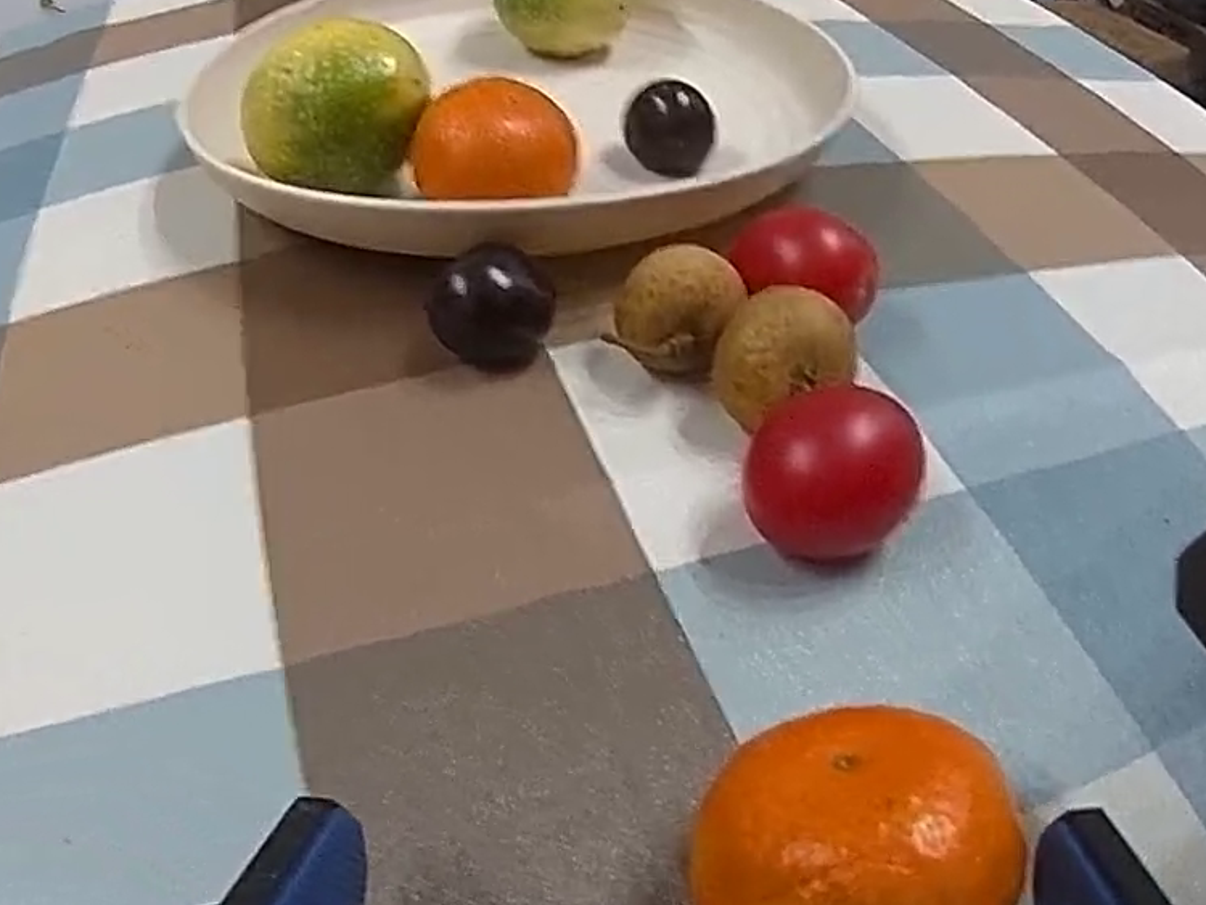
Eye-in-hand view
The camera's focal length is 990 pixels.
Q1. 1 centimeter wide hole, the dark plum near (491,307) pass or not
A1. No.

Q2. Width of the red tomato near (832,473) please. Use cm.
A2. 2.9 centimeters.

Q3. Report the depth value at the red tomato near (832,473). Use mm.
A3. 158 millimeters.

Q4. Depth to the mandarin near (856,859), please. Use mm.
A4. 104 millimeters.

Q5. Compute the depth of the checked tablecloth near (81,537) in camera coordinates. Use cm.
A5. 16.5 centimeters.

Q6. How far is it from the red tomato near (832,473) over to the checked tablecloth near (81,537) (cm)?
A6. 14.1 centimeters.

